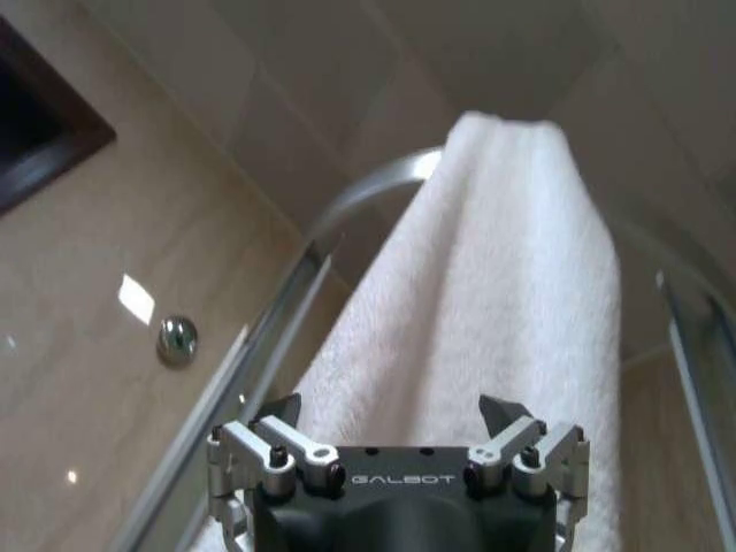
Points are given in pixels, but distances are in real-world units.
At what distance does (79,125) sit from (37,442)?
0.63 metres

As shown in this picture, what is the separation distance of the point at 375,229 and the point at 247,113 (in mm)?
457

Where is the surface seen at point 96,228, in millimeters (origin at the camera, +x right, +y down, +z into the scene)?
(-704, -95, 949)

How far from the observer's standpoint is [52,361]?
79.7 cm

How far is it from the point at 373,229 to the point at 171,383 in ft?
2.06

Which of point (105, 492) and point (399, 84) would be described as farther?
point (399, 84)

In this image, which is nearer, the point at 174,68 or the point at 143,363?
the point at 143,363

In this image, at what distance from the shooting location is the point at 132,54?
1147 millimetres

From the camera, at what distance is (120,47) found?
47.13 inches

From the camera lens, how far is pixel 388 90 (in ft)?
3.12

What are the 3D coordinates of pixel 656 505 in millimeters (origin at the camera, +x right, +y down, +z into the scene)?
(645, 387, 837)

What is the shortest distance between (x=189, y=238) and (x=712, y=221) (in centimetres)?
134.7

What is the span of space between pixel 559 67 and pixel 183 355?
1.04 meters

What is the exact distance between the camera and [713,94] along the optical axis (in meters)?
0.76

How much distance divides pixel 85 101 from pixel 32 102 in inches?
4.75

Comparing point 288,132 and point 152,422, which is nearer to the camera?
point 152,422

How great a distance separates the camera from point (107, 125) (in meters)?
1.07

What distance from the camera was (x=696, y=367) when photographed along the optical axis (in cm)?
48.9

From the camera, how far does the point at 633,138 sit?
0.85 metres

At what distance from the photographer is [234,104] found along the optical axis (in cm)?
110.8

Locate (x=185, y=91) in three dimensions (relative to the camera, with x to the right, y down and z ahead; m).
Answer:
(-0.569, -0.430, 1.143)
